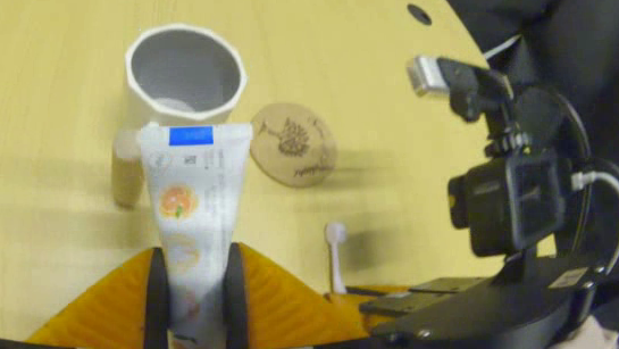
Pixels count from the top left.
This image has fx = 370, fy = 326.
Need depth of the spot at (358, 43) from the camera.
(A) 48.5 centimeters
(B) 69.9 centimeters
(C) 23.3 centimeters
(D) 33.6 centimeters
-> (A)
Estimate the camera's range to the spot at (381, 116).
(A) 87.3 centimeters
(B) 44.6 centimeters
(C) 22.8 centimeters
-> (B)
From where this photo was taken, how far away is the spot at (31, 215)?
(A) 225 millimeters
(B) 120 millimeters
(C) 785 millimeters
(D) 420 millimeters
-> (A)
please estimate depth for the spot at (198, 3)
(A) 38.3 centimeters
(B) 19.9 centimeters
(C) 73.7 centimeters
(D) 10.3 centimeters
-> (A)
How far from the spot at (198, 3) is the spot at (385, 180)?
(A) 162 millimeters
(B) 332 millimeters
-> (B)
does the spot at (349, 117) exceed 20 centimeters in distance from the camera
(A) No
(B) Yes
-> (B)
